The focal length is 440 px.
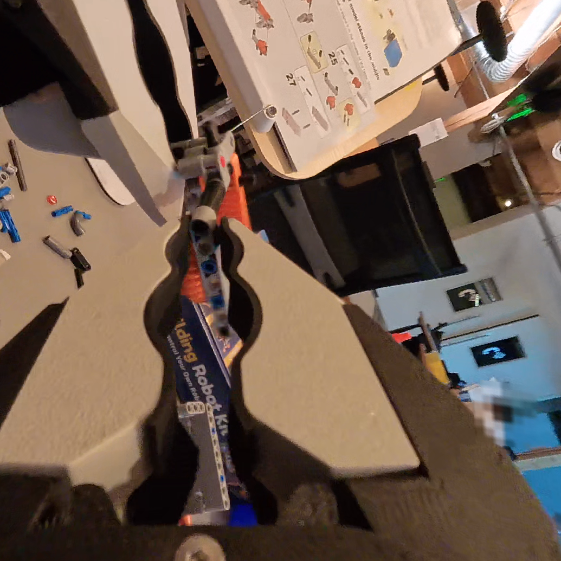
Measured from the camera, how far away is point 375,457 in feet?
0.228

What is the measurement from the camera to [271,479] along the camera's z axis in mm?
75

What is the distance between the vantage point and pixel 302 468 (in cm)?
6.9

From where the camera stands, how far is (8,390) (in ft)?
0.222

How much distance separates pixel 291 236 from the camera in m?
1.505

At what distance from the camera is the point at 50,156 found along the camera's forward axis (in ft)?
1.156

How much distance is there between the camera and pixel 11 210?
0.962 ft

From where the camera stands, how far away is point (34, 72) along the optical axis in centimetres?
11.7

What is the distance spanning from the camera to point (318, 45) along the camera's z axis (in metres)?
0.434

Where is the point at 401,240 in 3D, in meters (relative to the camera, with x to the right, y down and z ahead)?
(0.340, -0.123, 1.370)
